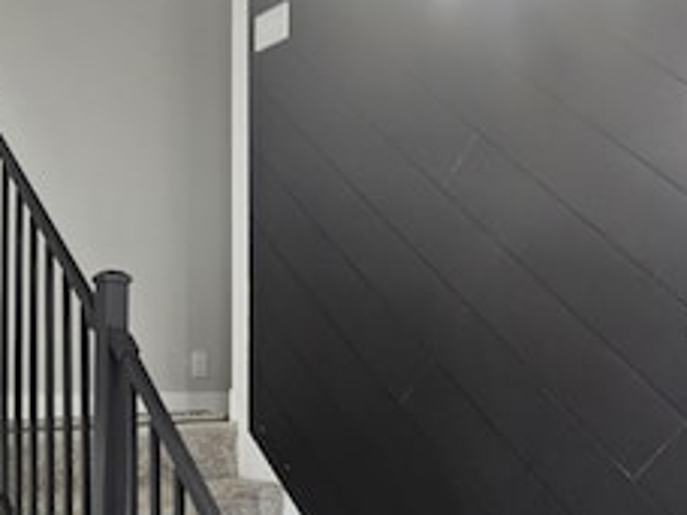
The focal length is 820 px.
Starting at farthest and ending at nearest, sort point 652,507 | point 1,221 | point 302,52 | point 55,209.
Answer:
point 55,209 → point 302,52 → point 1,221 → point 652,507

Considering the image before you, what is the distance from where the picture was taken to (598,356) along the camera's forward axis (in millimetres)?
1867

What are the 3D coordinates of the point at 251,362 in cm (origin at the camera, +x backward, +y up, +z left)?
(-273, -36, 30)

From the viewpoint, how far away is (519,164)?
6.82 ft

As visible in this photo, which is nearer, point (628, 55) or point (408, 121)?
point (628, 55)

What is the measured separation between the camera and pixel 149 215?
4.21 m

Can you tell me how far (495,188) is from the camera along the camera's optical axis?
83.3 inches

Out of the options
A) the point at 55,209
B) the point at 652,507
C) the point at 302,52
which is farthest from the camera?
the point at 55,209

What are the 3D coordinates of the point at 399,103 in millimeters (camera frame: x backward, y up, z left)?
(-2380, 430, -163)

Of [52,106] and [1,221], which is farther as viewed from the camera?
[52,106]

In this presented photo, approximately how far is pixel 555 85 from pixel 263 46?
118 cm

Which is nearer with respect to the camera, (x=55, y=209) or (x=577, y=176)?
(x=577, y=176)

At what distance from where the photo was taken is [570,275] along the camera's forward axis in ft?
6.35

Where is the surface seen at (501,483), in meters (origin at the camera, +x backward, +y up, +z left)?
(-2.01, -0.57, -0.40)

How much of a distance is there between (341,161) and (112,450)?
1.23 m

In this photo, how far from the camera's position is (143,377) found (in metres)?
1.57

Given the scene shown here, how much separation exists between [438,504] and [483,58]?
3.89 ft

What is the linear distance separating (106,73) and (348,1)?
6.43ft

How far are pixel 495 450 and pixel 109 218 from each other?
2.60m

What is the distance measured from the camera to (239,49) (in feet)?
9.80

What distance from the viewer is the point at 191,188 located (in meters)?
4.42

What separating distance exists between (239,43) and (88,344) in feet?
5.14

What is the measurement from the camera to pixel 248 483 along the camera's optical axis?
8.54 feet
